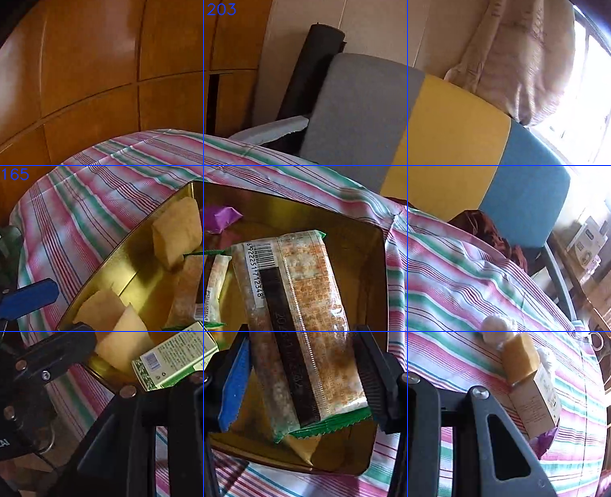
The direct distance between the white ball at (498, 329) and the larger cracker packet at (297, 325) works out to 0.321 m.
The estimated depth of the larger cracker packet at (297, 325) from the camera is 0.108 m.
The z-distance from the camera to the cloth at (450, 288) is 0.322 m.
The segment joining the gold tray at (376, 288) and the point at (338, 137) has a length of 0.813 m.
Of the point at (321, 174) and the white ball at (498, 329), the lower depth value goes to the white ball at (498, 329).
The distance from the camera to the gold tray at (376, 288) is 0.257 m.
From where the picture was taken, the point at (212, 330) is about 0.219 m away.
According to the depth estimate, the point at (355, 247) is 0.327 m from the camera.
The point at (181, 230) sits 0.249 m from the camera.
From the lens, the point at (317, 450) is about 0.153 m away.
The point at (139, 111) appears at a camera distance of 0.671 m.
